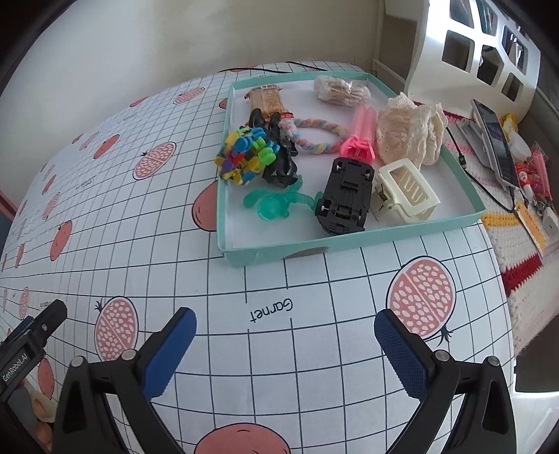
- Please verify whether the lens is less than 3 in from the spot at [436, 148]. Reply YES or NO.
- NO
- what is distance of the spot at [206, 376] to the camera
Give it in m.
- 0.122 m
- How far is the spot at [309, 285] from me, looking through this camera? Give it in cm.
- 14.8 cm
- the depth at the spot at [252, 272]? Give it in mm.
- 155 mm
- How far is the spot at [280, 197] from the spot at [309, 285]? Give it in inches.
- 2.6 in
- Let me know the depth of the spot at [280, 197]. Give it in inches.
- 6.0 in
